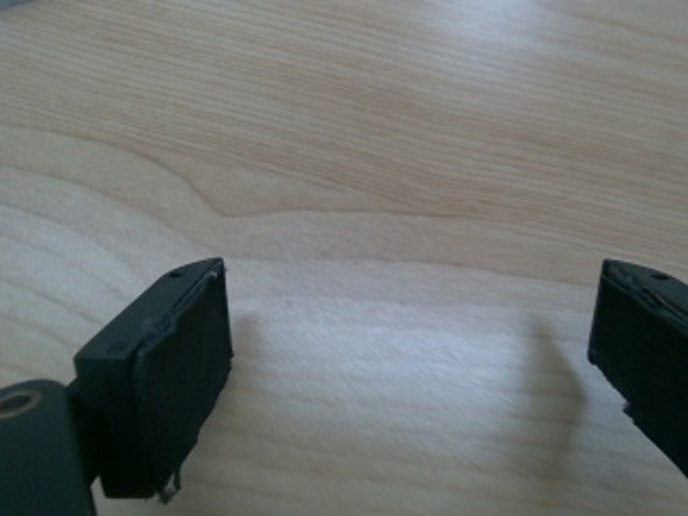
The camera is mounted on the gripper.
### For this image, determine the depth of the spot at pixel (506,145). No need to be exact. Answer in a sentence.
The depth of the spot at pixel (506,145) is 0.13 meters.

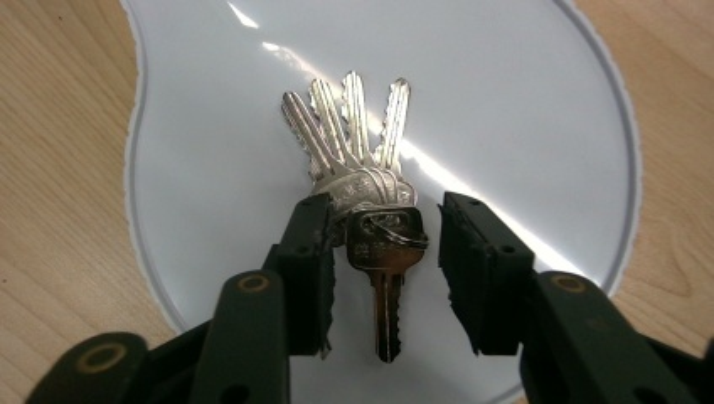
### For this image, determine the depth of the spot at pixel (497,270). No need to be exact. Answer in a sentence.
The depth of the spot at pixel (497,270) is 0.07 meters.

